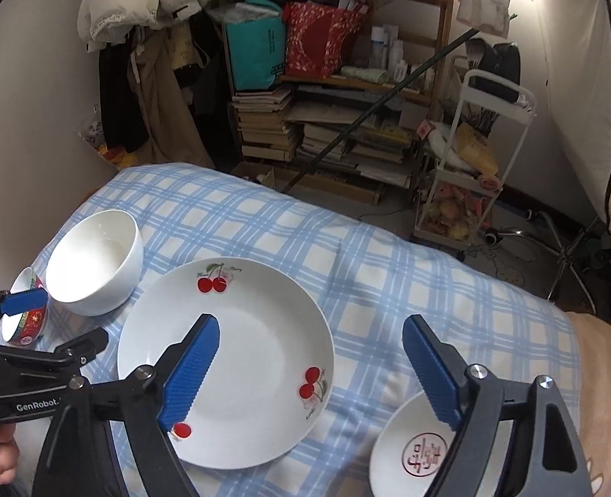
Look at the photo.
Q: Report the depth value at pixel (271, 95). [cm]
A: 76.1 centimetres from the camera.
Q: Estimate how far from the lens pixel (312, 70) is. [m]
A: 0.668 metres.
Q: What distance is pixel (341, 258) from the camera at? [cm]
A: The camera is 27.5 centimetres from pixel (341, 258).
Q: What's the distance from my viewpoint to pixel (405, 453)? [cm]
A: I'd say 15.6 centimetres.
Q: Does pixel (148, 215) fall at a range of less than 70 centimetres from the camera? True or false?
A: true
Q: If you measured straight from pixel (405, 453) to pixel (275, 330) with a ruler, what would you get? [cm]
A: It comes to 16.1 centimetres.
